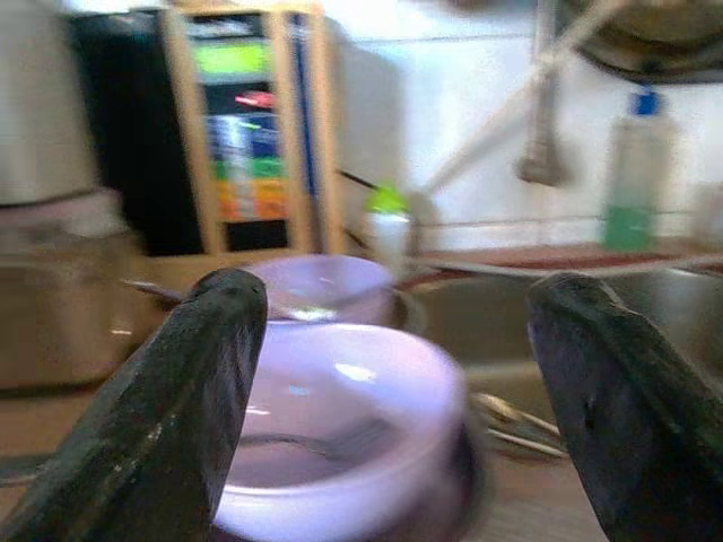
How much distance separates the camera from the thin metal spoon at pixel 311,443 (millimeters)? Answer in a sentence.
The camera is separated from the thin metal spoon at pixel 311,443 by 256 mm.

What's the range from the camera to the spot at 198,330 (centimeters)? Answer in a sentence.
From where the picture was taken, the spot at 198,330 is about 7.2 cm away.

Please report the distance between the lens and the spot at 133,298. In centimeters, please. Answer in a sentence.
Seen from the camera, the spot at 133,298 lies at a depth of 39.1 cm.

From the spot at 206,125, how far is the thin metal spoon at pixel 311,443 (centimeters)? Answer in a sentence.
Measured in 3D, the distance from the spot at 206,125 to the thin metal spoon at pixel 311,443 is 31.5 cm.

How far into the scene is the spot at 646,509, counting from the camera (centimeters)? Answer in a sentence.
The distance from the camera to the spot at 646,509 is 6.2 cm.

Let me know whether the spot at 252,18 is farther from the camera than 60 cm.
no

